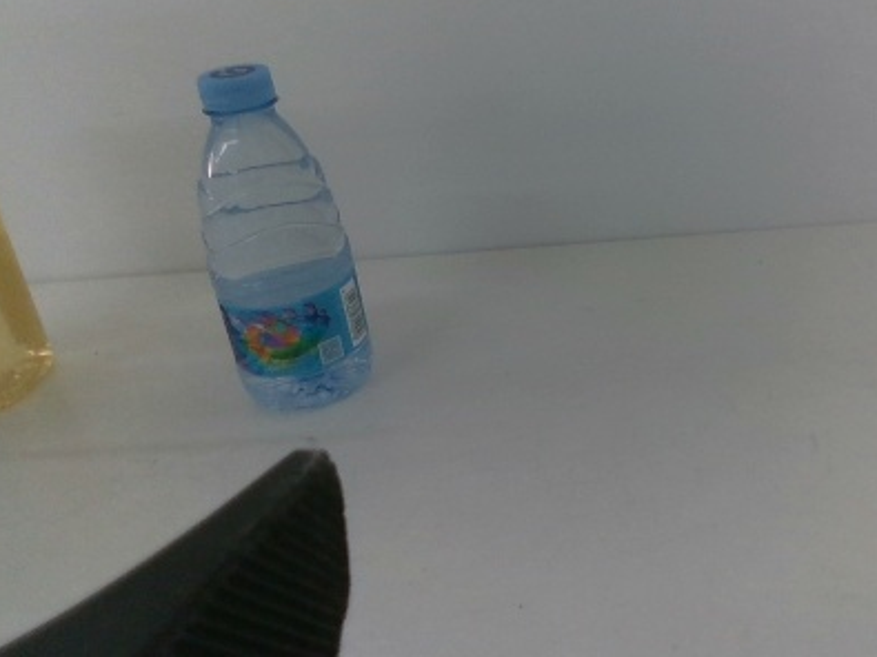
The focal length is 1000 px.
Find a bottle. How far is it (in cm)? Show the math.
Location: (274, 234)
Edge pixels: (223, 67), (322, 404)
Size in pixels = √((322 - 223)² + (404 - 67)²) = 351 px
Physical size ≈ 16.9 cm
Depth = focal length × physical size / size in pixels = 1000 × 16.9 / 351 = 48.1 cm
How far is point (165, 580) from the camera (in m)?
0.086
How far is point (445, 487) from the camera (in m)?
0.437
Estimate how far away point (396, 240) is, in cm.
66.6
